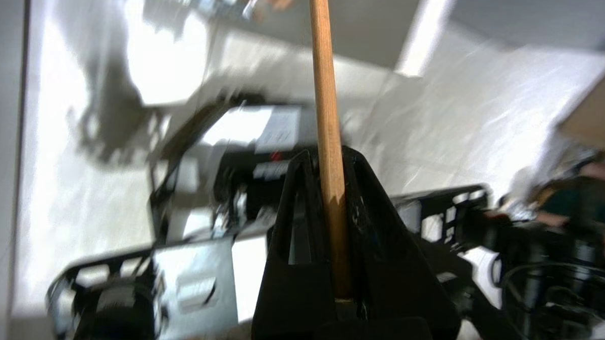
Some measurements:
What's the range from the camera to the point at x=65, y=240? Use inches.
Maybe 35.3 inches.
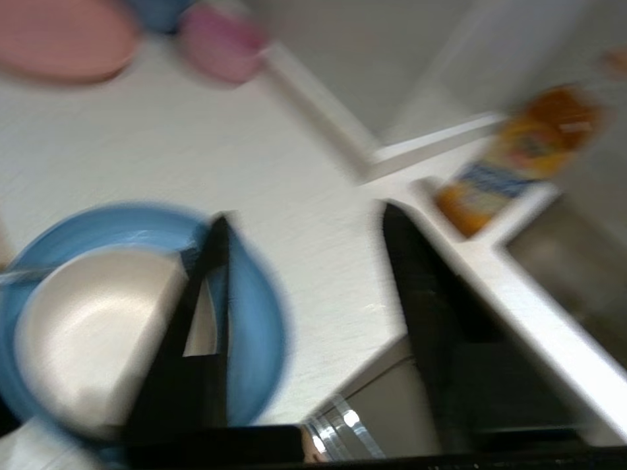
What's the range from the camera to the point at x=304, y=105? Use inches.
Maybe 21.8 inches.
